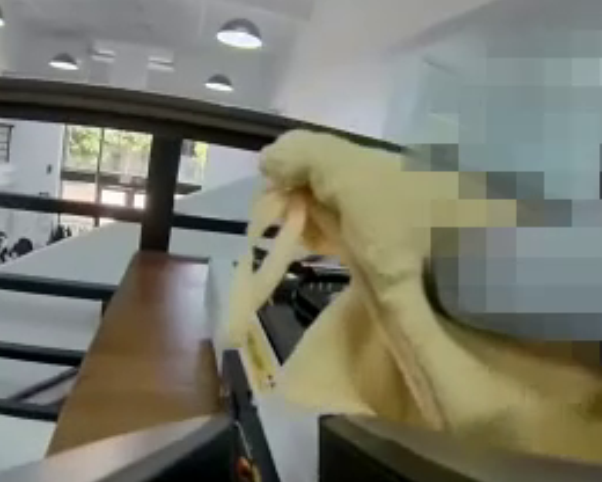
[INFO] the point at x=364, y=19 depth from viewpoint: 339.4cm.
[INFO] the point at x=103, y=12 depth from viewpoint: 464.6cm.
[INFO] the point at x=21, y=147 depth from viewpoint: 525.9cm.
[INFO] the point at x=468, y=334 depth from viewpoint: 8.2cm.
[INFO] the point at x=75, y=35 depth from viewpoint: 507.0cm.
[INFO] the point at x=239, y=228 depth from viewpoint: 74.4cm.
